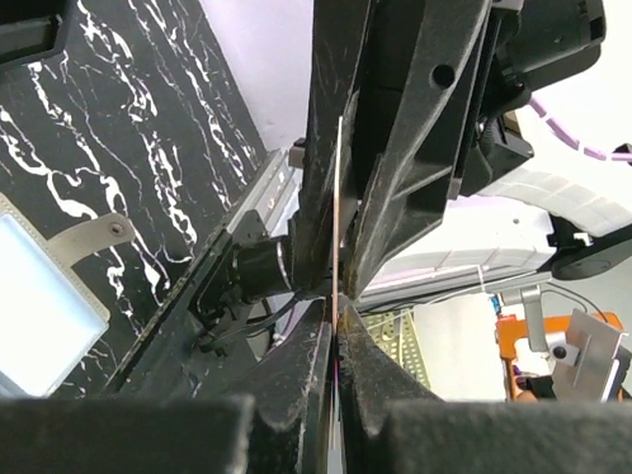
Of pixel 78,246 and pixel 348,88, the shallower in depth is pixel 348,88.
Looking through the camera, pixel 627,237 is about 0.437 m away.
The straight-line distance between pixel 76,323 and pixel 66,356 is 0.019 m.
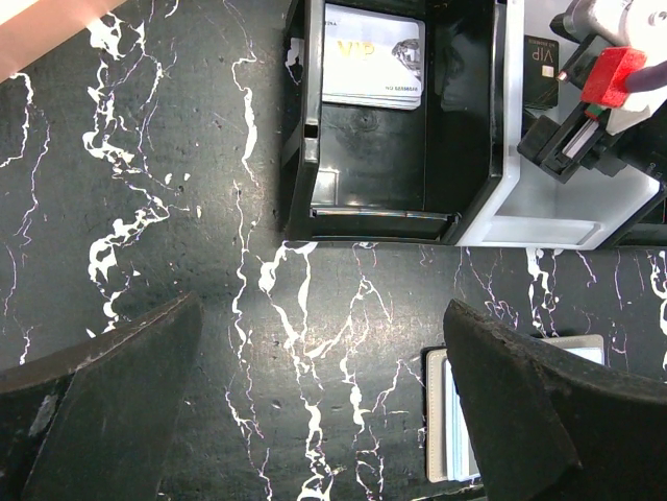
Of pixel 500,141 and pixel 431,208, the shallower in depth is pixel 500,141.
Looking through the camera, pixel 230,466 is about 0.281 m away.
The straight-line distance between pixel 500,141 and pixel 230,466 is 0.275 m.
